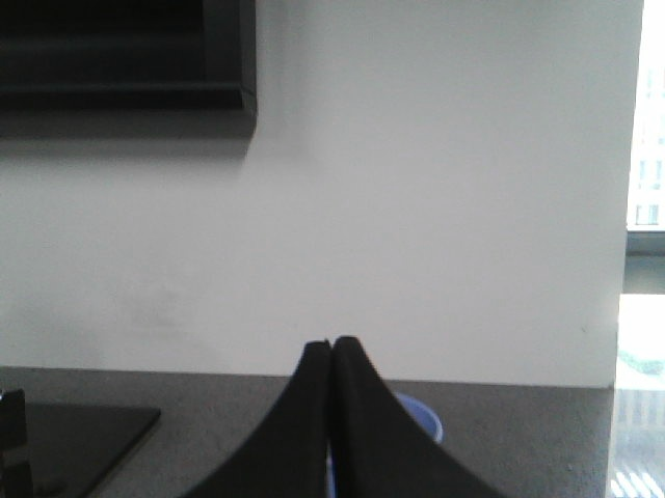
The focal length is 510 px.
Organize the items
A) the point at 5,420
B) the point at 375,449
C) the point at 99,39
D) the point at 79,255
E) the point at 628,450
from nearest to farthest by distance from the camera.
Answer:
the point at 375,449
the point at 5,420
the point at 628,450
the point at 99,39
the point at 79,255

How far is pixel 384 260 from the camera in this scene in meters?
0.57

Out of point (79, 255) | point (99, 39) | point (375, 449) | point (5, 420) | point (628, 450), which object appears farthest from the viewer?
point (79, 255)

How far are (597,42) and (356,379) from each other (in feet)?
1.80

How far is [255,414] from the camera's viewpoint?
514mm

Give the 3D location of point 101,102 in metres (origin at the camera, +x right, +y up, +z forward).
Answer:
(-0.238, 0.138, 0.519)

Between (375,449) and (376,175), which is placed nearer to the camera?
(375,449)

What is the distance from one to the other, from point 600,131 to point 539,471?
0.34m

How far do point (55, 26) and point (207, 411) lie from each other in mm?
442

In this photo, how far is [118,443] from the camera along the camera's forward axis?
0.45 m

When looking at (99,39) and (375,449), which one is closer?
(375,449)

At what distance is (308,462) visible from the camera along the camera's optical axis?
2.53 inches

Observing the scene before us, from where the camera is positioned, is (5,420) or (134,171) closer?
(5,420)

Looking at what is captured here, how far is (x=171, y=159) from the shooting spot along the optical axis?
588 mm

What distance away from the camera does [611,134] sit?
0.53 meters

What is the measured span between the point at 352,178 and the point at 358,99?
87 mm

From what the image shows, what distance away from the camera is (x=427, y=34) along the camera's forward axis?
541mm

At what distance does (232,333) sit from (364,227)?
20.2 cm

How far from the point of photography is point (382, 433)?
0.07 meters

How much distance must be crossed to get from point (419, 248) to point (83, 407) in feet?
1.26

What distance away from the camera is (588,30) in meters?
0.52

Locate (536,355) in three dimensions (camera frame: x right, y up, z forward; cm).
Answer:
(22.2, -13.0, 56.9)

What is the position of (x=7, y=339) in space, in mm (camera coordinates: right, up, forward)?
(-406, -126, 634)
